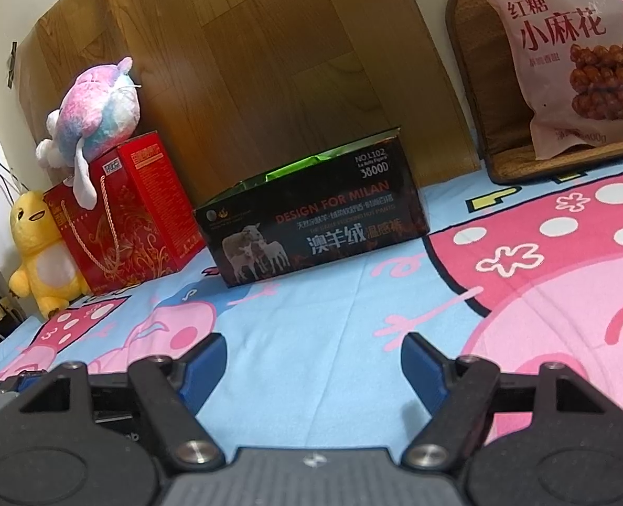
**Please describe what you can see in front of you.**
I'm looking across a light blue sheet with pink cartoon characters printed on it, with a brown wooden panel behind. A black box with printed lettering and pictures of sheep sits in the middle, and to the left are a yellow plush toy and a red gift box with a pastel pink and blue plush on top. At the upper right, a pale pink snack bag with red Chinese lettering rests on something brown.

**Depth reading at the dark open-topped box at (x=317, y=226)? A rough figure will do. Say it as you would aloud.**
thirteen inches

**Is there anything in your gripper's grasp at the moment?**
No, the gripper isn't holding or touching anything.

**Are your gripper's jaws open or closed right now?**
Wide open.

